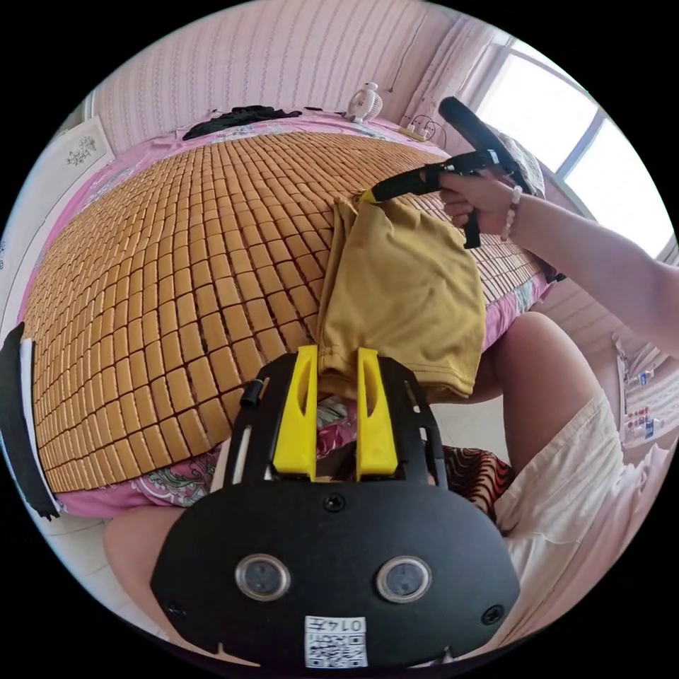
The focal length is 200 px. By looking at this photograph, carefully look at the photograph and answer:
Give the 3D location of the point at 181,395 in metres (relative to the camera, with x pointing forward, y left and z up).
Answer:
(0.148, 0.151, -0.045)

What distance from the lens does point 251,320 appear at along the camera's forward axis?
0.625 feet

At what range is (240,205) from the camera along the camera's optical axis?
250mm

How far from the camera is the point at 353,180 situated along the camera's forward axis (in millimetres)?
350

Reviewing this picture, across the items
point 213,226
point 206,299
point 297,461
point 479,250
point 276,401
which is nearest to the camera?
point 297,461

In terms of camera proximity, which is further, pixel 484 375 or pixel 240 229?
pixel 484 375

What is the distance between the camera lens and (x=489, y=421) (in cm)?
103.3

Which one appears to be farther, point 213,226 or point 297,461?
point 213,226

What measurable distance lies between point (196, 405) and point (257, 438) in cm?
13.1

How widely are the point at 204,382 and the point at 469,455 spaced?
355 millimetres

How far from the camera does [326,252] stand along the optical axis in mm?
245

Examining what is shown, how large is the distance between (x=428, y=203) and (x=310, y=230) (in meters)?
0.334

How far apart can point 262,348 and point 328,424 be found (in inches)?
3.83

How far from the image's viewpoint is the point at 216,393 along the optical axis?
6.18 inches

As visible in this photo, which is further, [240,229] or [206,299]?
[240,229]

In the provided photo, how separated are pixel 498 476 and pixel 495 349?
258mm

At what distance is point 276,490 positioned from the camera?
0.157ft

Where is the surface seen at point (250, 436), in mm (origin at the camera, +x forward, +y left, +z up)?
(68, 36, -34)

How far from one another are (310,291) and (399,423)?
0.181 meters

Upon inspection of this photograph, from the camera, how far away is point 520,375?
27.2 centimetres

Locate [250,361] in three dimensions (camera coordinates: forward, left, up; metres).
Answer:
(0.175, 0.086, -0.013)

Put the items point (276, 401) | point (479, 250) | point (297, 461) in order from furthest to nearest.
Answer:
1. point (479, 250)
2. point (276, 401)
3. point (297, 461)

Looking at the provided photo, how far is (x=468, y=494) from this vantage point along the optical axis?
18.7cm
